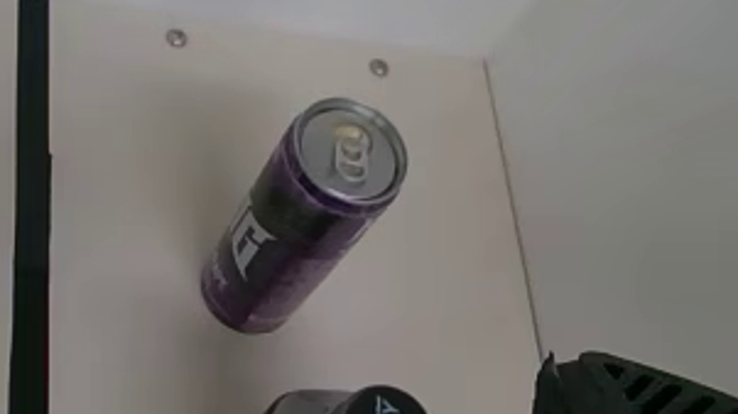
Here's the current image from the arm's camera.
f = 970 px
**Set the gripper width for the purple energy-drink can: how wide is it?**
Approximately 51 mm

